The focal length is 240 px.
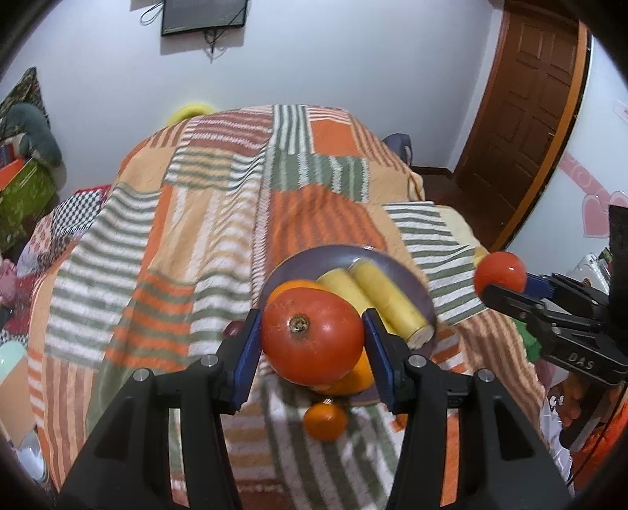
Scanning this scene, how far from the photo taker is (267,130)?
19.91 inches

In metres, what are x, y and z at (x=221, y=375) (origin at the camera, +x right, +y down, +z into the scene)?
(-0.032, 0.042, 0.070)

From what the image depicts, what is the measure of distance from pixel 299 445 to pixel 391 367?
0.489ft

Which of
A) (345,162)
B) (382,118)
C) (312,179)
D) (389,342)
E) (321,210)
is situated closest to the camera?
(389,342)

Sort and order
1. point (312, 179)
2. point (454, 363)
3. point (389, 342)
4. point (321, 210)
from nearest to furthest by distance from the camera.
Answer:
point (389, 342), point (454, 363), point (321, 210), point (312, 179)

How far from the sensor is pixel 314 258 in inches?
11.51

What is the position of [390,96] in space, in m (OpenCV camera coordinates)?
(0.500, -1.035, 1.296)

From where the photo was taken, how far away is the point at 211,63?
2.700 feet

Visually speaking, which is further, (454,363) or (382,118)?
(382,118)

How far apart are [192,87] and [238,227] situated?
1.108 metres

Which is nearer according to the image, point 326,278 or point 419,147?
point 326,278

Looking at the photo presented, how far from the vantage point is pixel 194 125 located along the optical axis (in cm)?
43.1

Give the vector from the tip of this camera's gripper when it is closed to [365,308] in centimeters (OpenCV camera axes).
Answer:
(4.8, 1.9, 9.5)

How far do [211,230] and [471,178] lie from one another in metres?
2.227

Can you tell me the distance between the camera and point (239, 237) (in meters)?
0.292

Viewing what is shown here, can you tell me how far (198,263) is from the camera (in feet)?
0.927

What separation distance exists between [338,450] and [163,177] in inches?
17.93

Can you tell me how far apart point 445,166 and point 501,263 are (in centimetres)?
233.3

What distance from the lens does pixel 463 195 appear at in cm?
187.1

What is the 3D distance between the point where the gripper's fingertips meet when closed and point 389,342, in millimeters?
51

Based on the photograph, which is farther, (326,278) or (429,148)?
(429,148)

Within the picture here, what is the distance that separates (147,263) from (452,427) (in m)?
0.406

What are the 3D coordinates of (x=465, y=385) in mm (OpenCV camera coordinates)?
(51, 45, 61)

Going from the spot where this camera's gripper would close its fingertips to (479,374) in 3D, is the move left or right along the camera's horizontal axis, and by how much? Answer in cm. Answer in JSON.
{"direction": "right", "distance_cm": 5.7}

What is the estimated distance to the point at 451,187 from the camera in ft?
6.318

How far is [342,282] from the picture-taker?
24.6 cm

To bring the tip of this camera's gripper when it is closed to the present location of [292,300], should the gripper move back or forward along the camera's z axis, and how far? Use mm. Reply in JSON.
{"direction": "back", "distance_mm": 23}
